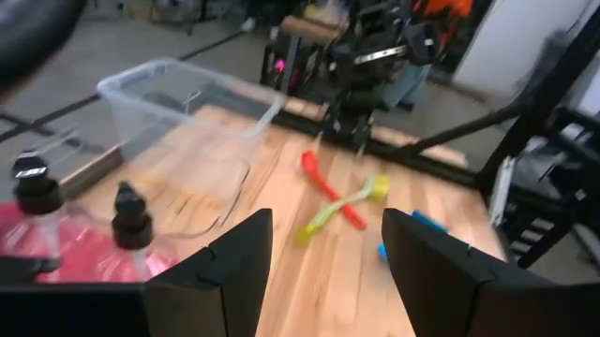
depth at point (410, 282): 85 mm
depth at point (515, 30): 3319 mm
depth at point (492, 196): 673 mm
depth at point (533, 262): 778 mm
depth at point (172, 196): 500 mm
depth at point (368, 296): 433 mm
